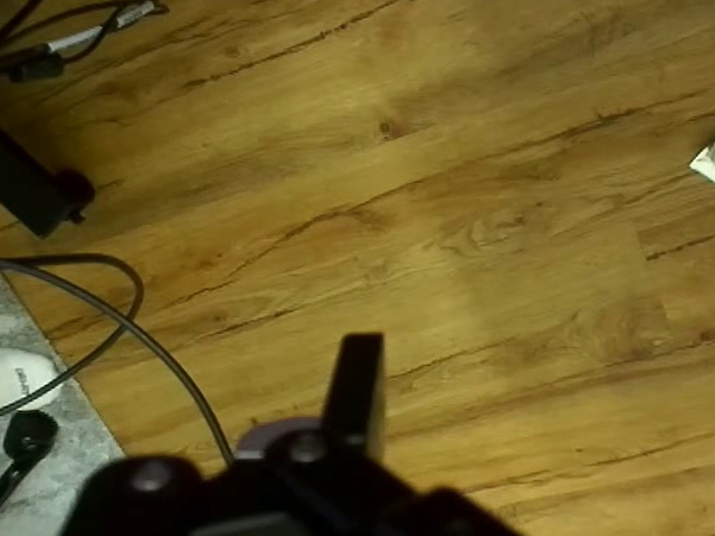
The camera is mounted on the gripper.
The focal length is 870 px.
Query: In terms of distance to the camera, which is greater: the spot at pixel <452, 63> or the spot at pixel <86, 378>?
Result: The spot at pixel <86, 378>
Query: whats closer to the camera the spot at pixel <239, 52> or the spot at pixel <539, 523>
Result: The spot at pixel <239, 52>
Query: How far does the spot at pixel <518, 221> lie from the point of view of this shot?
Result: Around 0.961 metres
